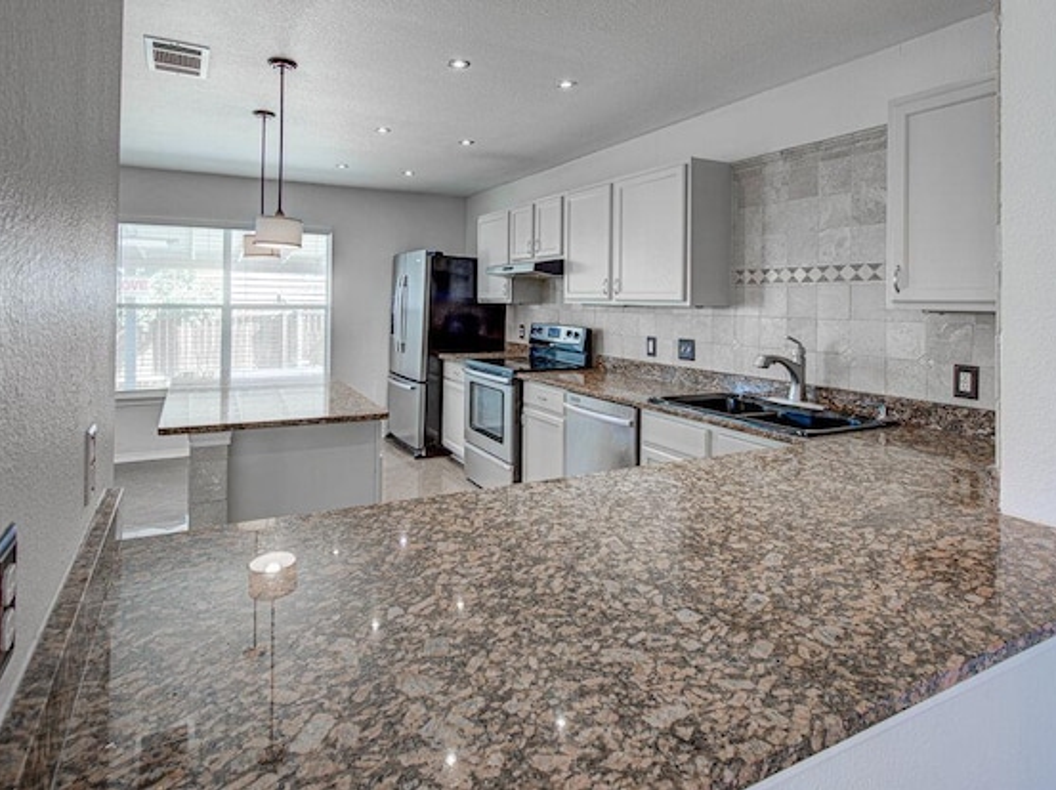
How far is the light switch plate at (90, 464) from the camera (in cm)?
96.0
